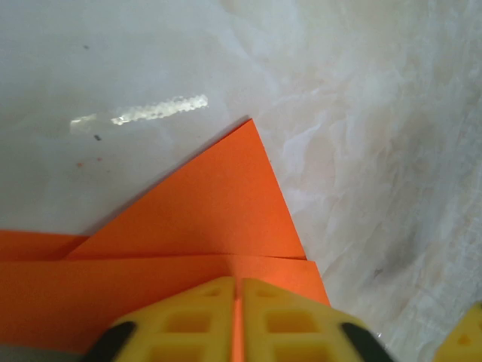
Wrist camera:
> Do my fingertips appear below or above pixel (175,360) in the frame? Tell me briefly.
In the frame, the fingertips are above pixel (175,360).
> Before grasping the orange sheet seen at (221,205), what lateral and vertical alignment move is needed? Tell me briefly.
About 0.005 metres left and 0.028 metres up.
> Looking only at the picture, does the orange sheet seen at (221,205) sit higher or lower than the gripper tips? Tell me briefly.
The orange sheet seen at (221,205) is higher in the picture.
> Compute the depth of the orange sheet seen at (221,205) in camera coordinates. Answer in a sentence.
Its depth is about 0.087 metres.
